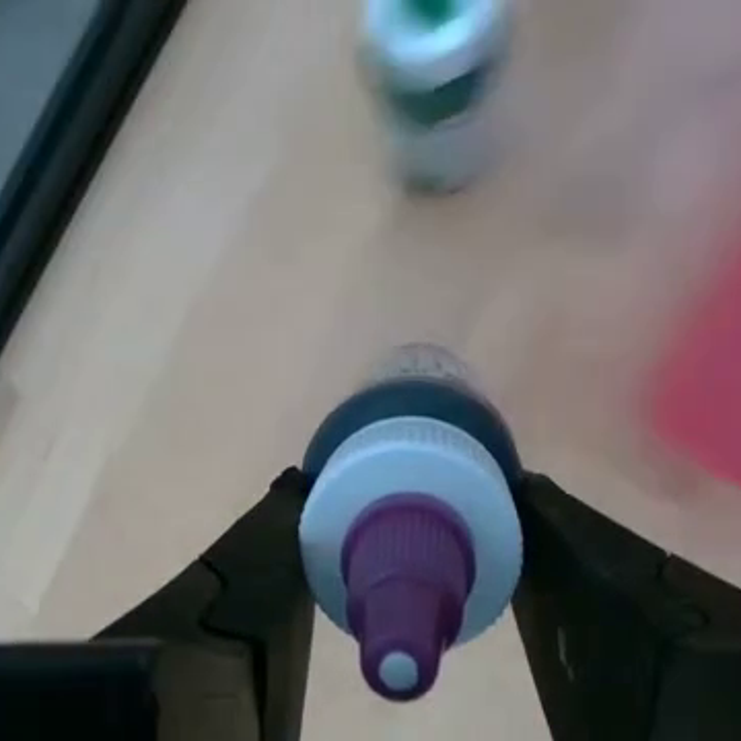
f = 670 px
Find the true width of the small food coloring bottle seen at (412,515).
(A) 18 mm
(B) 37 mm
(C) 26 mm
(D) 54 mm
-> B
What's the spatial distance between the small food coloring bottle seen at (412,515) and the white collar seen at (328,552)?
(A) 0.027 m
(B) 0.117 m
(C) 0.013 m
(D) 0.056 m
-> C
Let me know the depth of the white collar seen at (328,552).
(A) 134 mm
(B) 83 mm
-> B
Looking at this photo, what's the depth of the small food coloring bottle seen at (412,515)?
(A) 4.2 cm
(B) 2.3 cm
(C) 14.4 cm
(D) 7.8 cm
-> D
